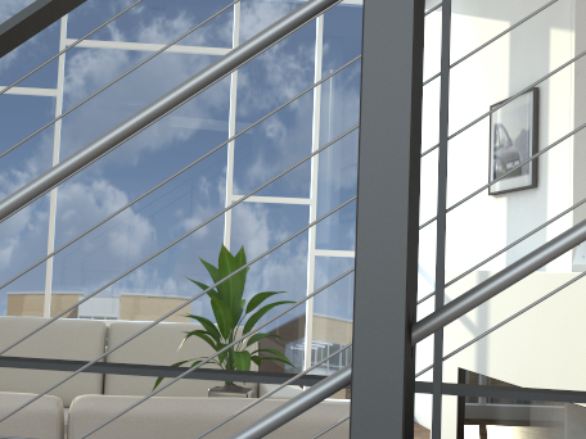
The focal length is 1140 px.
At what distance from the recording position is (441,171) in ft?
3.38

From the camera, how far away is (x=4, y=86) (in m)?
6.43

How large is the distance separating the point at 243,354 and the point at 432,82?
11.0 ft

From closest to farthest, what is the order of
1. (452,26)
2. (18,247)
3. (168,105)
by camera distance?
(168,105) → (452,26) → (18,247)

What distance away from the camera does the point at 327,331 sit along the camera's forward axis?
21.9ft

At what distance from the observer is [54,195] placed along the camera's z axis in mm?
6450

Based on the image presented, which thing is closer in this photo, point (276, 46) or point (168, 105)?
point (168, 105)

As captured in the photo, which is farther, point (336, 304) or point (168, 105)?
point (336, 304)

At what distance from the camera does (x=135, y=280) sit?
6530 millimetres

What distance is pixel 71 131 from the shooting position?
6508mm

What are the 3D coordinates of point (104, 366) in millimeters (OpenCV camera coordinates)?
(-195, 152, 1183)

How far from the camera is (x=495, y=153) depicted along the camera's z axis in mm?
5189

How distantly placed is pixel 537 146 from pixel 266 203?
2272 mm

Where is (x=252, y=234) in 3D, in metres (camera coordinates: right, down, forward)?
(-0.24, 0.08, 6.64)

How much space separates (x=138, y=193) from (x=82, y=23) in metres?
1.04

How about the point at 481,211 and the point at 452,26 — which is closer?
the point at 481,211

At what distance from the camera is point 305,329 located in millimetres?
6665

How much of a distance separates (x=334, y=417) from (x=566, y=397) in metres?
1.08

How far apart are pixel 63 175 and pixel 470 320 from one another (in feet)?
14.4

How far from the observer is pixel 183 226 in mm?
6582

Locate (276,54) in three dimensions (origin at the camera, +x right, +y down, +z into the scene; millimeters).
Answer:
(-96, -978, 6701)

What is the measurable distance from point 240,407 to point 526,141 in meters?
2.93

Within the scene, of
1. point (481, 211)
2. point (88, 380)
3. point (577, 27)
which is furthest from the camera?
point (481, 211)
